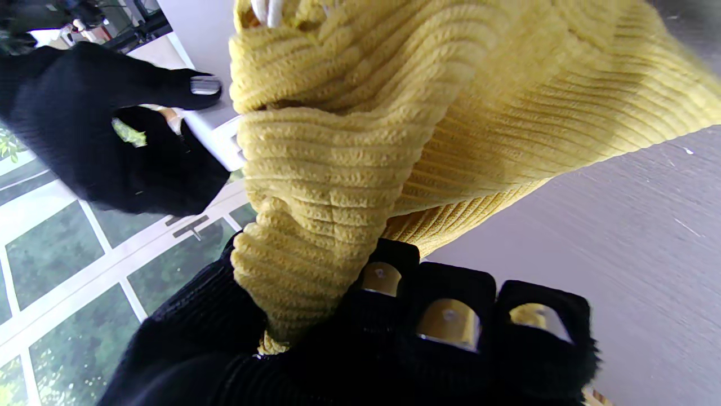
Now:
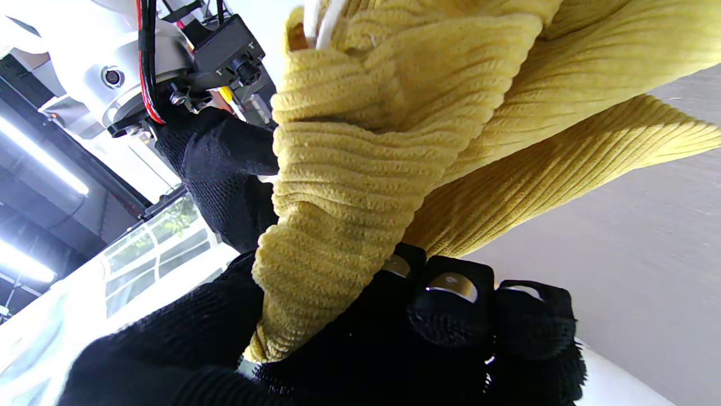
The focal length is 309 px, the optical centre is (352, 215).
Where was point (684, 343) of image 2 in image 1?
[495, 258]
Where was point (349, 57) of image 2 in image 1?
moved
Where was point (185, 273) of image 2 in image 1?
[25, 209]
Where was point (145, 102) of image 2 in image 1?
out of view
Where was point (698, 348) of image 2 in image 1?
[503, 261]
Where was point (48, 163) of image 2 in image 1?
out of view
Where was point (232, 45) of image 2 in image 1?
out of view
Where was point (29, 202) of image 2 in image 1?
out of view
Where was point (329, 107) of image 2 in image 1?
moved
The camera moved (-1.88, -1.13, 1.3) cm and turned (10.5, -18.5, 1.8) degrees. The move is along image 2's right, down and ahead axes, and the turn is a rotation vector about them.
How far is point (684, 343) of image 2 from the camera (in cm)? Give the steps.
Same point in image 1: (495, 258)
Lens distortion: too large to triangulate
Depth ≈ 28.9 cm
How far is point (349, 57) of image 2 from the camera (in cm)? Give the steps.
Same point in image 1: it moved, so can't triangulate
Depth ≈ 8.9 cm
